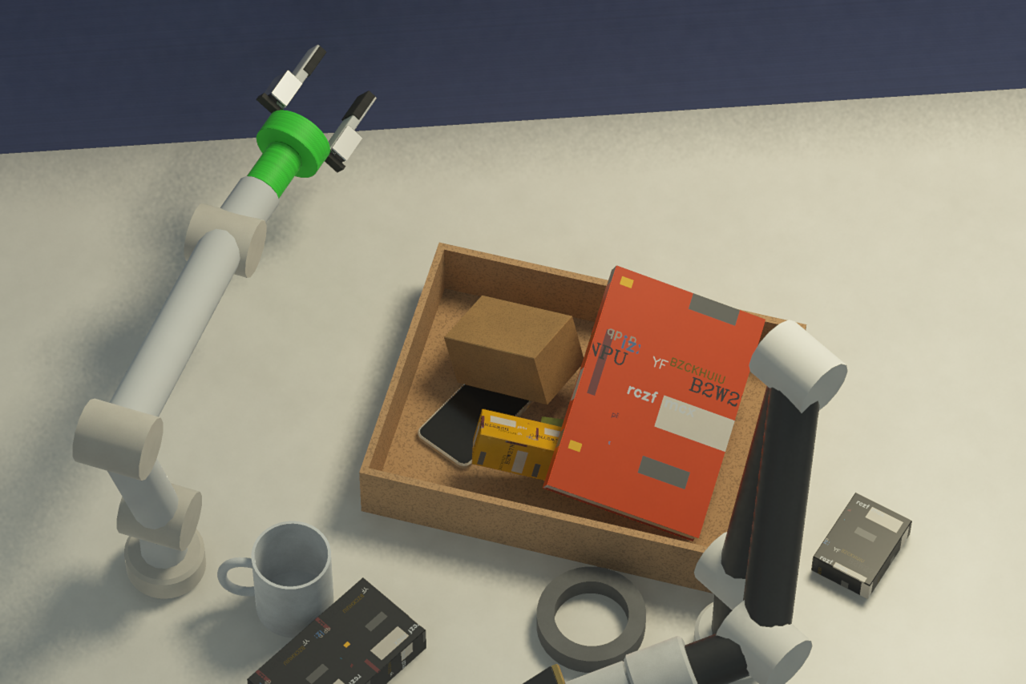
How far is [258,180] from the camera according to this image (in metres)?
4.234

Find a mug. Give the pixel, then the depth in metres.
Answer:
(286, 577), 4.170 metres

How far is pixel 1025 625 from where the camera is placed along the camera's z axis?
13.603ft

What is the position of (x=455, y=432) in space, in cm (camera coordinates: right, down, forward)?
(-6.0, 9.4, 426.1)

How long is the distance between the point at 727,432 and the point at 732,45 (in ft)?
1.585

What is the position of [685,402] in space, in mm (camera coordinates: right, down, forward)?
(177, 62, 4176)

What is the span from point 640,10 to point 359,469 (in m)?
0.583

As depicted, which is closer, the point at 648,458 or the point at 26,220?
the point at 648,458

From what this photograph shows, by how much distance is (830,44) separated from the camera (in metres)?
4.438

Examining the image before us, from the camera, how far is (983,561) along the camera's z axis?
13.741 ft

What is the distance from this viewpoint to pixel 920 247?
4.411 metres

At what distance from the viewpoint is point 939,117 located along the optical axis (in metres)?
4.511

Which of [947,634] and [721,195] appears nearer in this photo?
[947,634]

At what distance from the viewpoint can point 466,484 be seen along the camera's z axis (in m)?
4.234

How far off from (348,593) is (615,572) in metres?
0.273

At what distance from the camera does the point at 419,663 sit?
13.510 feet

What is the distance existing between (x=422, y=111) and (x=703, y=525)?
597mm
